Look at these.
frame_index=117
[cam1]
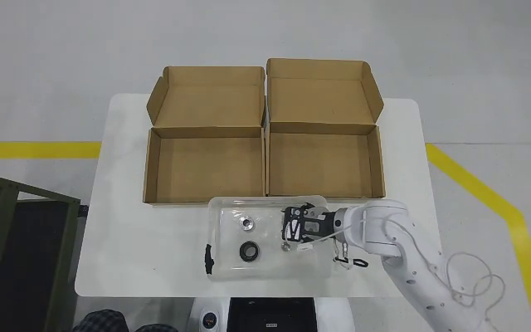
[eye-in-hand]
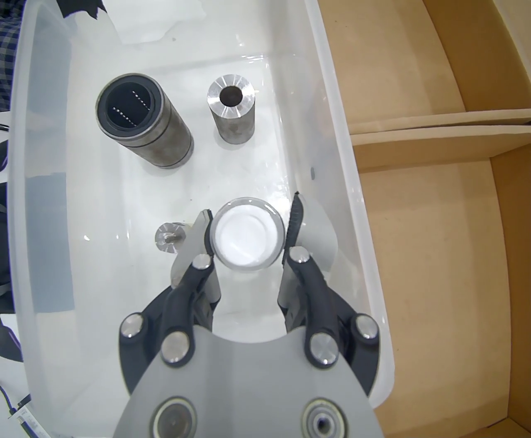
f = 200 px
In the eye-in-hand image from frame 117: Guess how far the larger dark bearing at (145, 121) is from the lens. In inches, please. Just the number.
5.2
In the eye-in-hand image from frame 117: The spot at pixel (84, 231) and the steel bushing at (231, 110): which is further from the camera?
spot at pixel (84, 231)
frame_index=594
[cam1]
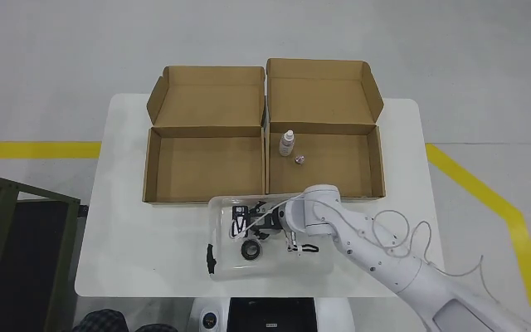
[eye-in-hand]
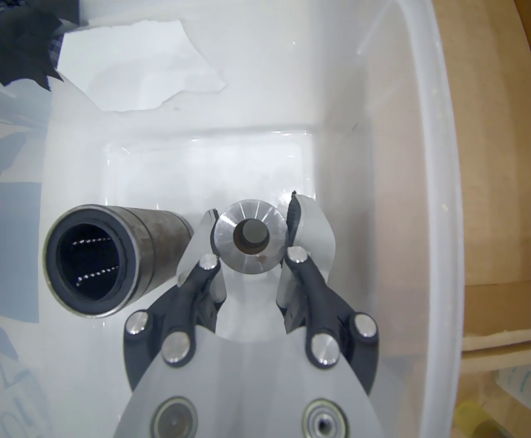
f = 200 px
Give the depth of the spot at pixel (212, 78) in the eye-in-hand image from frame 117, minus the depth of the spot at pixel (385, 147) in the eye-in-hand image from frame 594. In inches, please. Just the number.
5.4
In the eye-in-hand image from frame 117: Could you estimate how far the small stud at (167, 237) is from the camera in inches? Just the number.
5.8
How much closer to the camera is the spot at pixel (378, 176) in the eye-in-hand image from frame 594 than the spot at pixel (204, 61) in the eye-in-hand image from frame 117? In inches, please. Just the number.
5.1
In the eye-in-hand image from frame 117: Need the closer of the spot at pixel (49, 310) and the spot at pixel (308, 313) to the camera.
spot at pixel (308, 313)
